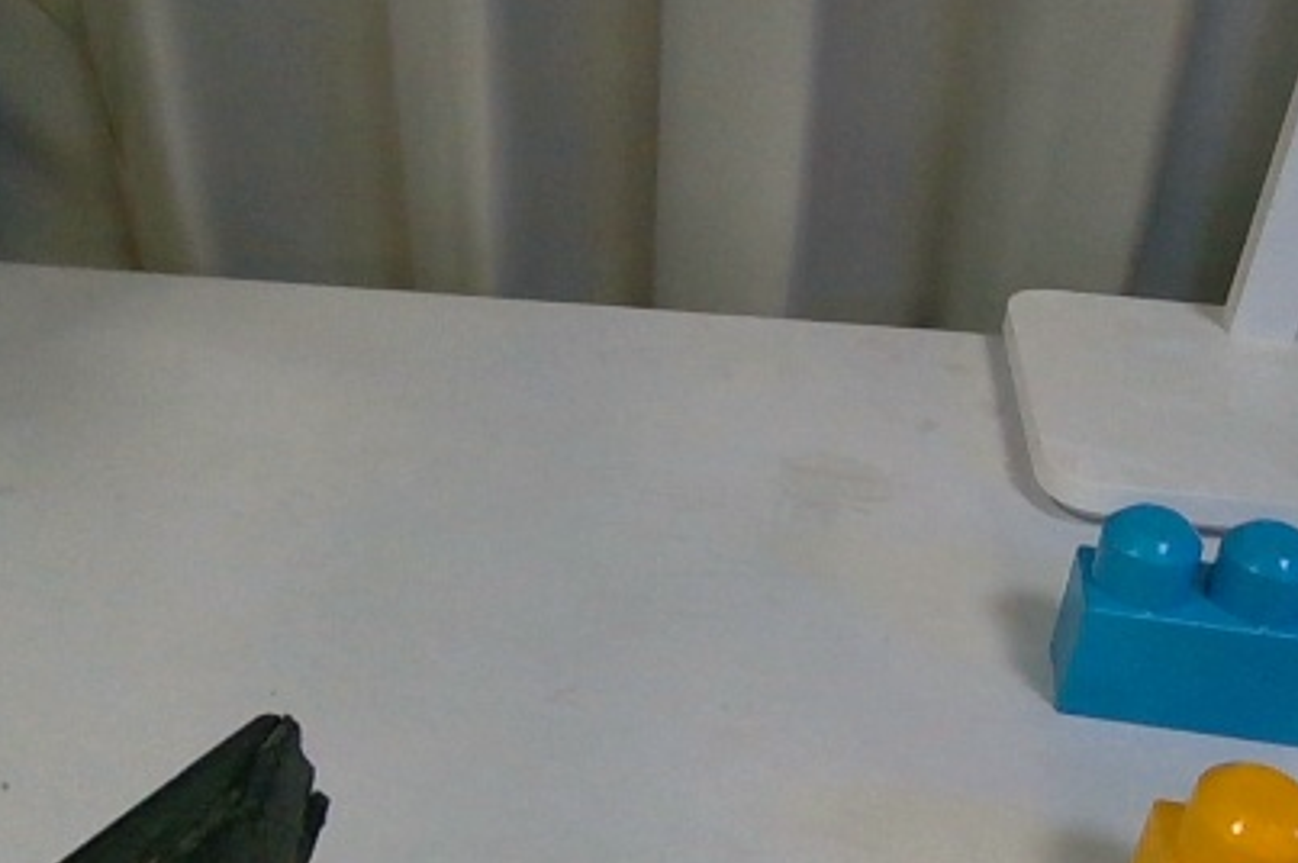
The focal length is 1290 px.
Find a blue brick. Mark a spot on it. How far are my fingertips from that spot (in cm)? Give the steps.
Where the fingertips would meet: pixel (837, 760), depth ≈ 10.2 cm
Blue brick: pixel (1254, 635), depth ≈ 34.1 cm
Ahead = object depth - fingertip depth = 34.1 - 10.2 = 23.9 cm
Right of the fingertips ≈ 13.5 cm
Down from the fingertips ≈ 1.0 cm
Total distance = √(ahead² + right² + down²) = √(23.9² + 13.5² + 1.0²) = 27.5 cm
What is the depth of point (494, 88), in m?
0.575
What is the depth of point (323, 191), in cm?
62.6
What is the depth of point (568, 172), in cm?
61.7
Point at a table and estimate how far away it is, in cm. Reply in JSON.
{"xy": [484, 635], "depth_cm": 38.4}
